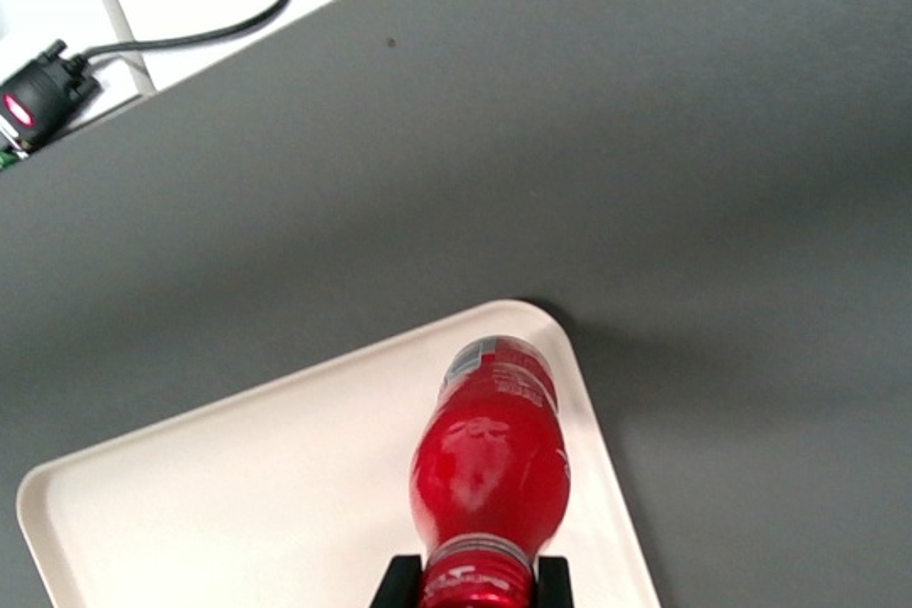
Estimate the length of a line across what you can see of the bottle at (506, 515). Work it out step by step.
Real size ≈ 4.4 cm
Opposite edges: (412, 515), (563, 515)
Size in the image = 563 - 412 = 151 px
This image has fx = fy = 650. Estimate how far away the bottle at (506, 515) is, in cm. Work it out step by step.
Distance from the camera = focal length * real size / size in the image = 650 * 4.4 / 151 = 18.9 cm
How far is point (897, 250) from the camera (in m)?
0.309
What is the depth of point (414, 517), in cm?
19.1
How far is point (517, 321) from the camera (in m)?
0.346
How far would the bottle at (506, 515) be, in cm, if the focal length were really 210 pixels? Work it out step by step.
Distance from the camera = focal length * real size / size in the image = 210 * 4.4 / 151 = 6.1 cm
